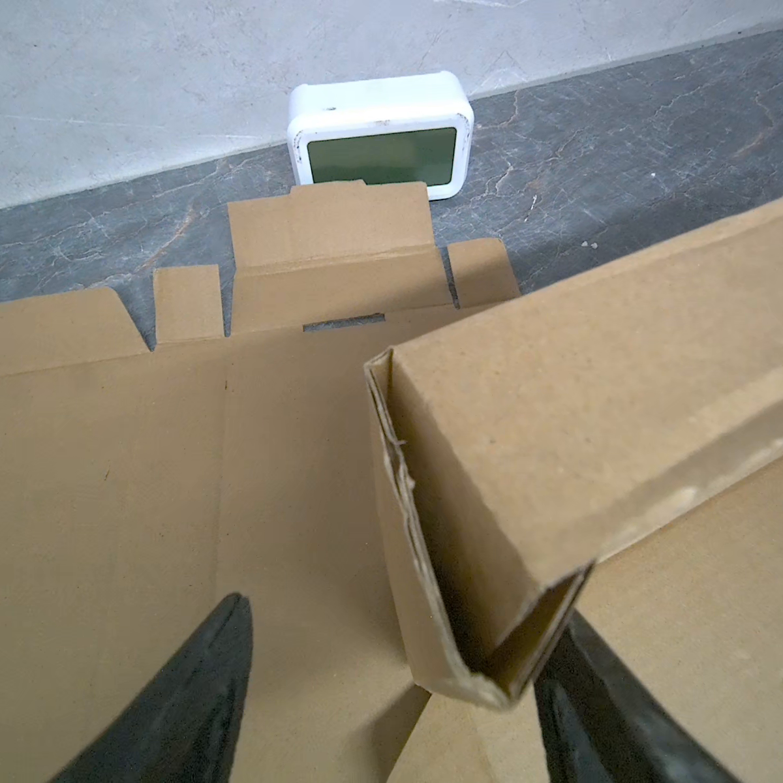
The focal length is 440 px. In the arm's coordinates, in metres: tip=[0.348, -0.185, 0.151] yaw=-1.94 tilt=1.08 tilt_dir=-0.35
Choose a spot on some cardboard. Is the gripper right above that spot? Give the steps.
Cardboard: at (18, 517)
Where the gripper would land: (394, 664)
Gap right in the picture ≈ -0.209 m
Gap up in the picture ≈ 0.066 m
Picture right, in the arm's axes = (cos(yaw), sin(yaw)) = (cos(-1.94), sin(-1.94)) = (-0.361, -0.933)
Picture up, in the arm's axes = (-sin(yaw), cos(yaw)) = (0.933, -0.361)
Move = gap right × picture right + gap up × picture up = -0.209 × (-0.361, -0.933) + 0.066 × (0.933, -0.361) = (0.137, 0.171) m
Goal = tip + move = (0.348, -0.185) + (0.137, 0.171) = (0.485, -0.014) m
Length of the move = √(0.137² + 0.171²) = 0.219 m
Lined up (within 0.02 m)? 0.219 ≥ 0.02, so no
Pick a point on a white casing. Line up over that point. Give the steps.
White casing: at (370, 107)
Where the gripper would land: (394, 664)
Gap right in the picture ≈ -0.011 m
Gap up in the picture ≈ 0.303 m
Picture right, in the arm's axes = (cos(yaw), sin(yaw)) = (cos(-1.94), sin(-1.94)) = (-0.361, -0.933)
Picture up, in the arm's axes = (-sin(yaw), cos(yaw)) = (0.933, -0.361)
Move = gap right × picture right + gap up × picture up = -0.011 × (-0.361, -0.933) + 0.303 × (0.933, -0.361) = (0.287, -0.099) m
Goal = tip + move = (0.348, -0.185) + (0.287, -0.099) = (0.635, -0.284) m
Length of the move = √(0.287² + (-0.099)²) = 0.304 m
Lined up before the move (within 0.02 m)? 0.304 ≥ 0.02, so no
